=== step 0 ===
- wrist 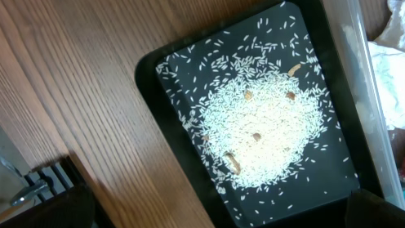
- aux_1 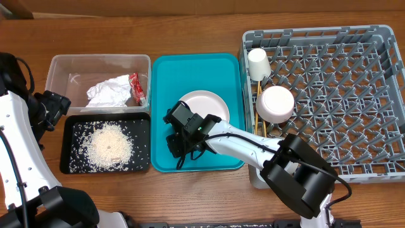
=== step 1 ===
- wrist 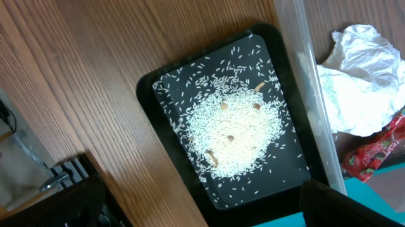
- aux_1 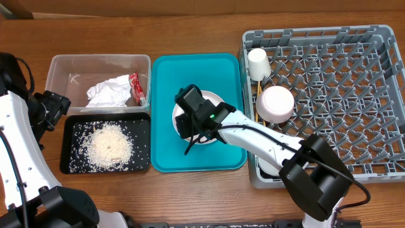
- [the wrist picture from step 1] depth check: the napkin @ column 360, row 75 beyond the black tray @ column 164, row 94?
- nope
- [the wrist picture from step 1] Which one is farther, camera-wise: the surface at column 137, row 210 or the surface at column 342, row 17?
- The surface at column 137, row 210, I'd say.
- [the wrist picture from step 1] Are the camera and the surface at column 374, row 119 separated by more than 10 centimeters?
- yep
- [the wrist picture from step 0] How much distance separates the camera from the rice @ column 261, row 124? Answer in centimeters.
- Depth: 30.2 centimeters.
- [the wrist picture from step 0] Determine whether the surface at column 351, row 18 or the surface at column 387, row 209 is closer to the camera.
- The surface at column 387, row 209 is in front.
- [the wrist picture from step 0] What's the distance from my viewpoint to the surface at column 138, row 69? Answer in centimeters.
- Roughly 29.7 centimeters from the viewpoint.
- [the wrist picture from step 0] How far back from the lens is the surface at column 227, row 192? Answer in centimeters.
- I'd say 34.2 centimeters.
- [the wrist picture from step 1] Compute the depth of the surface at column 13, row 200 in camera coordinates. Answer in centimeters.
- Estimated at 138.4 centimeters.
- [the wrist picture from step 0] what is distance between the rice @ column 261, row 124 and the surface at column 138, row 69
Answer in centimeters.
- roughly 15.2 centimeters
